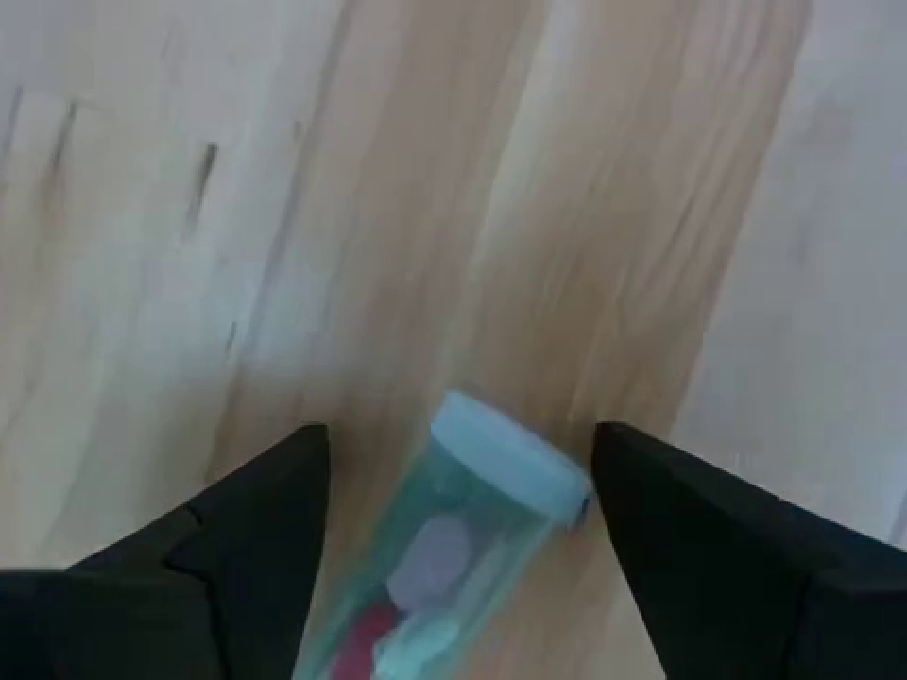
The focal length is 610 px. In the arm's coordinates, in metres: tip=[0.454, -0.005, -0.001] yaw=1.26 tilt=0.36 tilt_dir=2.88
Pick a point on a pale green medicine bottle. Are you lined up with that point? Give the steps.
Pale green medicine bottle: at (431, 565)
Where the gripper would land: (463, 452)
Offset right in the image: about -0.005 m
Offset up in the image: about -0.020 m
Image right, in the arm's axes = (cos(yaw), sin(yaw)) = (cos(1.26), sin(1.26)) = (0.306, 0.952)
Image up, in the arm's axes = (-sin(yaw), cos(yaw)) = (-0.952, 0.306)
Move = offset right * image right + offset up * image up = -0.005 * (0.306, 0.952) + (-0.020) * (-0.952, 0.306) = (0.018, -0.011) m
Goal = tip + move = (0.454, -0.005) + (0.018, -0.011) = (0.472, -0.016) m
Distance to move = sqrt(0.018^2 + (-0.011)^2) = 0.021 m
Lined up (within 0.02 m)? 0.021 >= 0.02, so no
